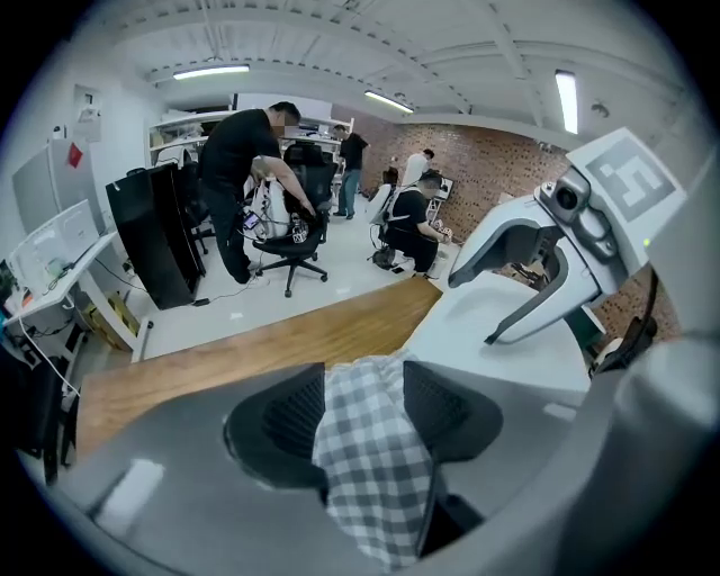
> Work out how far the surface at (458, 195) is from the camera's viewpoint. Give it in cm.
288.3
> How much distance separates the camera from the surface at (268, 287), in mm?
1286
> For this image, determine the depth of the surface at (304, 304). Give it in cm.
123.9
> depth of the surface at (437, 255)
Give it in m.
1.737
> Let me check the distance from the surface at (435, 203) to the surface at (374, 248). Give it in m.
1.978
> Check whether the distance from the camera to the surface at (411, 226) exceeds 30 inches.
yes
